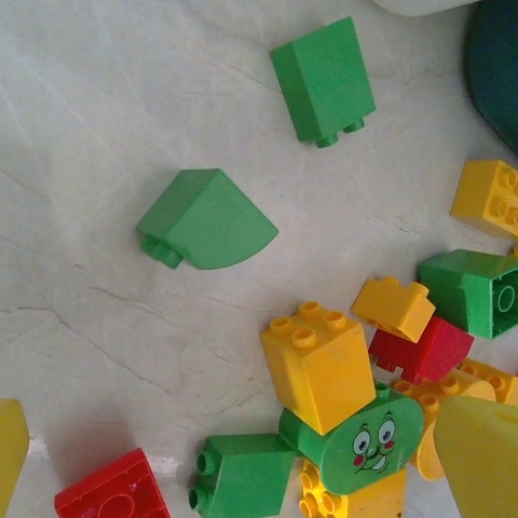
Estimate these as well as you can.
Query: In top-left-origin pixel coordinates, would checking whether the y of the green lego at (203, 221) exceeds the y of the green face brick at (376, 441) return true?
(A) yes (B) no
Result: (B) no
Query: To back off from the green face brick at (376, 441), should the gripper head right or left in the camera's view?
(A) right (B) left
Result: (B) left
Query: Looking from the camera, where would a wedge on the green face brick at (376, 441) stop it from drifting sideways into the green lego at (203, 221), right or left?
(A) left (B) right
Result: (A) left
